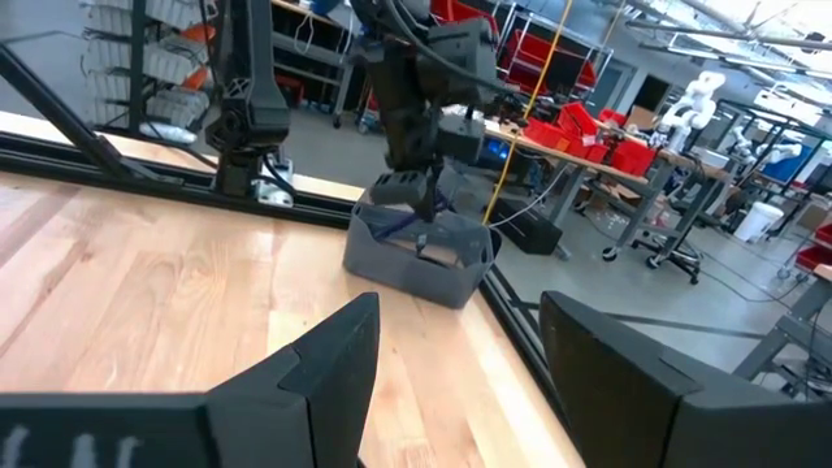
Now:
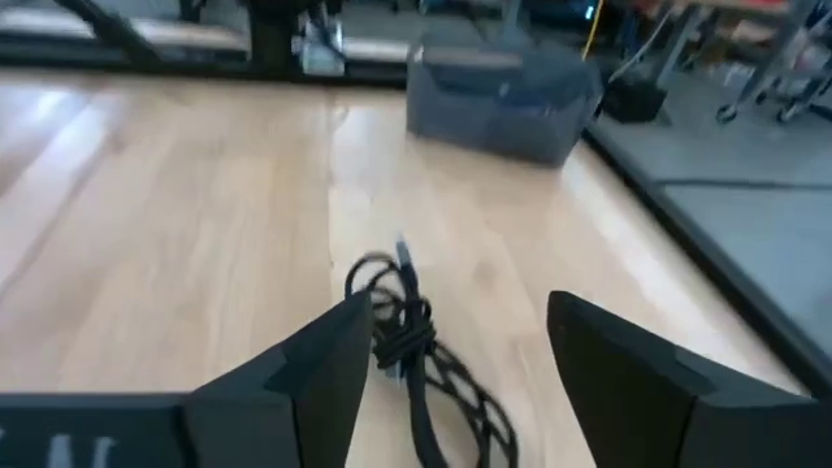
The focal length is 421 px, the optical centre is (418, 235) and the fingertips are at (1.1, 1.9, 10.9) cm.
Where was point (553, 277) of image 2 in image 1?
[440, 401]
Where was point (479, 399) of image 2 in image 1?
out of view
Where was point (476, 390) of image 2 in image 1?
out of view
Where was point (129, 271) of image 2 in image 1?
[91, 372]
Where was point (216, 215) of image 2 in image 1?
[171, 325]
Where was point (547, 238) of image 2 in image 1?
[441, 367]
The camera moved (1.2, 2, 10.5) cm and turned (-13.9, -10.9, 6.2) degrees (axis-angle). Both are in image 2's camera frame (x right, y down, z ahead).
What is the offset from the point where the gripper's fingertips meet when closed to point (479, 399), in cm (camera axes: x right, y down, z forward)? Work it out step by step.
Match in image 1: out of view, so can't triangulate
Estimated depth ≈ 21.7 cm
Right of the camera = (x − centre x) × depth / focal length = (479 − 418) × 21.7 / 421 = 3.1 cm
Down from the camera = (y − centre y) × depth / focal length = (399 − 235) × 21.7 / 421 = 8.5 cm
From the fingertips = (right, down, depth) − fingertips = (3.1, 8.5, 21.7) − (1.1, 1.9, 10.9) = (2.0, 6.6, 10.8) cm
Between the fingers? no
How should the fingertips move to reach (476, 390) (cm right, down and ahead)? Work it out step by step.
Match in image 1: out of view, so can't triangulate
Estimated depth ≈ 21.8 cm
Right of the camera = (x − centre x) × depth / focal length = (476 − 418) × 21.8 / 421 = 3.0 cm
Down from the camera = (y − centre y) × depth / focal length = (390 − 235) × 21.8 / 421 = 8.0 cm
From the fingertips = (right, down, depth) − fingertips = (3.0, 8.0, 21.8) − (1.1, 1.9, 10.9) = (1.9, 6.1, 10.9) cm
Between the fingers? no
